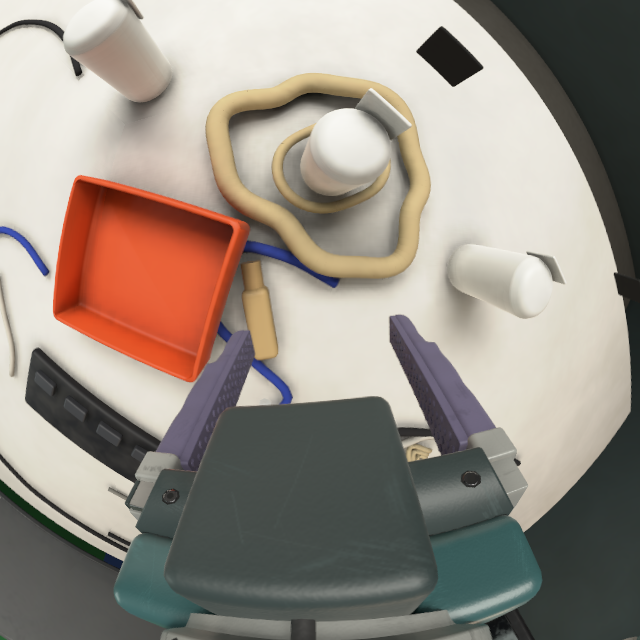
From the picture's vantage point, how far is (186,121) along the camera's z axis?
0.265 meters

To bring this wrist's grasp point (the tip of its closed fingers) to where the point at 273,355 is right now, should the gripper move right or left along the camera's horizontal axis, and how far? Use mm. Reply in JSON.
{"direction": "left", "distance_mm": 57}

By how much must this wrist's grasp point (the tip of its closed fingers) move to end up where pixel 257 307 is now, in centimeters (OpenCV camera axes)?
(-7.1, -2.3, 15.5)

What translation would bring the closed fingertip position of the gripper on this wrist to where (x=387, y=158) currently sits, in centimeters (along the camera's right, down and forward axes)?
(5.5, -14.1, 3.7)

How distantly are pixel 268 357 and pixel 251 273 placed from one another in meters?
0.104

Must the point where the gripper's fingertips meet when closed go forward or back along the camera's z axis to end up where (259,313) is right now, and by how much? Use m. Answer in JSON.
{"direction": "forward", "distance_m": 0.158}

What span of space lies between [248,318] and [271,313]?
0.028m

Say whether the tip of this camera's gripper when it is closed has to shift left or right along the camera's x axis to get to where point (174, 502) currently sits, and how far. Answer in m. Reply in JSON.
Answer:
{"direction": "left", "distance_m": 0.033}

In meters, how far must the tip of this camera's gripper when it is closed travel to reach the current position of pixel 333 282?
0.184

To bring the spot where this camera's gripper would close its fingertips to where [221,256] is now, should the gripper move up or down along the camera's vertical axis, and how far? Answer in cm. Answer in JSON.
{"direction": "up", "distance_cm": 8.0}

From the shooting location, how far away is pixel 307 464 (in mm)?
36

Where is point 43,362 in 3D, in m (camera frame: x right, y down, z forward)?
(-0.440, 0.068, 0.306)

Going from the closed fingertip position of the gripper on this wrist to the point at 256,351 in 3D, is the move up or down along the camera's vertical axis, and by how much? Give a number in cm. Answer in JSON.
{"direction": "down", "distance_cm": 2.9}

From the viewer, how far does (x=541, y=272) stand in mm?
234

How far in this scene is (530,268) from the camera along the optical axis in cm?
23.4

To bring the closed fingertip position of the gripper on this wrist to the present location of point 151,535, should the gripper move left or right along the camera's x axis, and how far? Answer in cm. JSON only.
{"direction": "left", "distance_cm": 3.6}

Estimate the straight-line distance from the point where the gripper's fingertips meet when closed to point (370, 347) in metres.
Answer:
0.239

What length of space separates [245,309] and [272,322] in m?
0.035

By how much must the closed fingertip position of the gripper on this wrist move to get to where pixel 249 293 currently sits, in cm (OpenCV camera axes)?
(-8.0, -3.9, 15.0)

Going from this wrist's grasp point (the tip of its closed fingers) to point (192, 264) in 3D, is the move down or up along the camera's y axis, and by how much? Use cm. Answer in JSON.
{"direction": "up", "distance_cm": 7.3}
